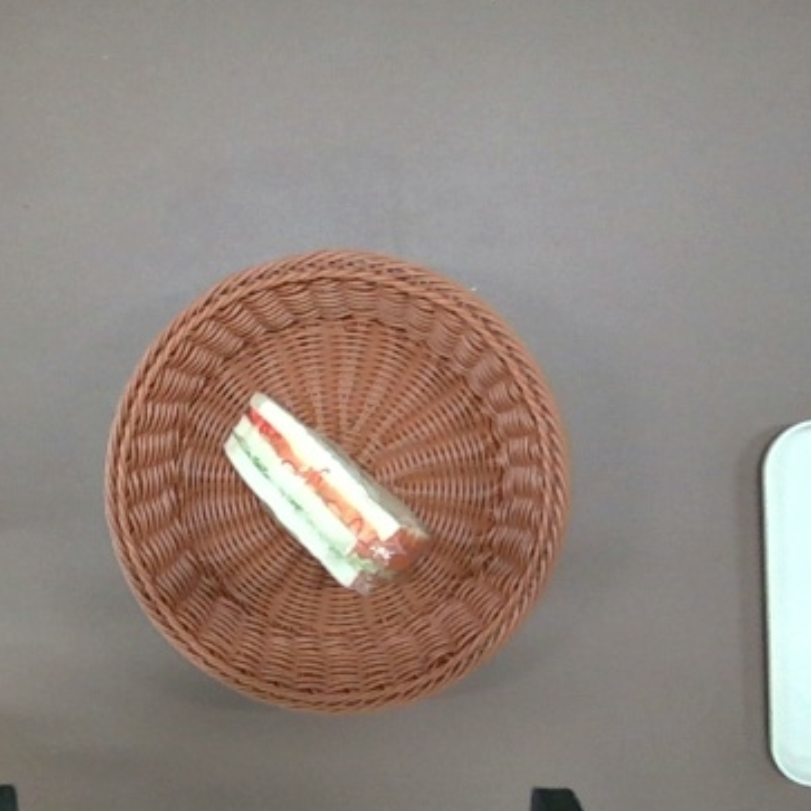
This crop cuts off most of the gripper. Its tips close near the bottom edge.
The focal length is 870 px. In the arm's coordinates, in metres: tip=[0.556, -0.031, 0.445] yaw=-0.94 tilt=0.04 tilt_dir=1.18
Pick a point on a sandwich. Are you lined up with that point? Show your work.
Sandwich: at (325, 497)
Where the gripper would land: (333, 541)
Gap right in the picture ≈ -0.005 m
Gap up in the picture ≈ 0.022 m
Picture right, in the arm's axes = (cos(yaw), sin(yaw)) = (cos(-0.94), sin(-0.94)) = (0.590, -0.808)
Picture up, in the arm's axes = (-sin(yaw), cos(yaw)) = (0.808, 0.590)
Move = gap right × picture right + gap up × picture up = -0.005 × (0.590, -0.808) + 0.022 × (0.808, 0.590) = (0.015, 0.017) m
New position = tip + move = (0.556, -0.031) + (0.015, 0.017) = (0.571, -0.014) m
Length of the move = √(0.015² + 0.017²) = 0.023 m
Lined up (within 0.02 m)? 0.023 ≥ 0.02, so no
